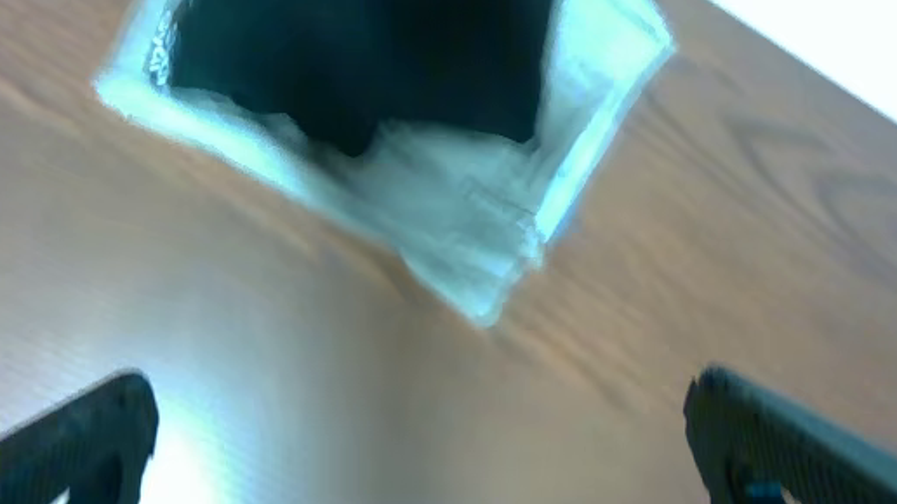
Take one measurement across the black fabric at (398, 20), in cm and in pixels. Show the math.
Physical size ≈ 19.8 cm
Edges: (179, 20), (548, 20)
Size in pixels = 548 − 179 = 369 px
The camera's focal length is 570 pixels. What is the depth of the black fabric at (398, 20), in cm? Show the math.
Depth = focal length × physical size / size in pixels = 570 × 19.8 / 369 = 30.6 cm
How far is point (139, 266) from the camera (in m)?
0.335
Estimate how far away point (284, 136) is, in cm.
30.0
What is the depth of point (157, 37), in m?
0.282
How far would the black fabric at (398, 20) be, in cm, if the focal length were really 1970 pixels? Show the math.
Depth = focal length × physical size / size in pixels = 1970 × 19.8 / 369 = 105.7 cm
